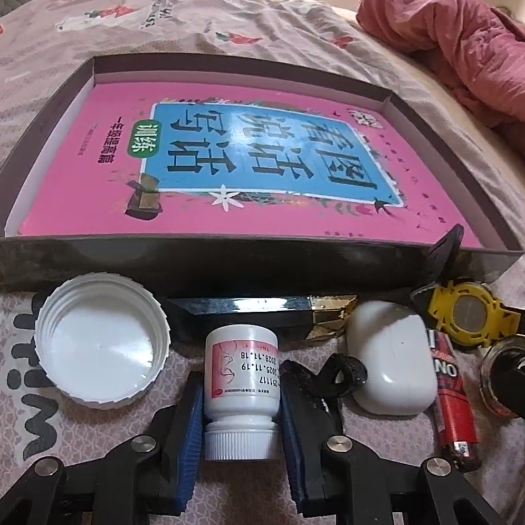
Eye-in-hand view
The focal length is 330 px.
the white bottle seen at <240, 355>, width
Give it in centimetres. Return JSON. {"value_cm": 2.5}
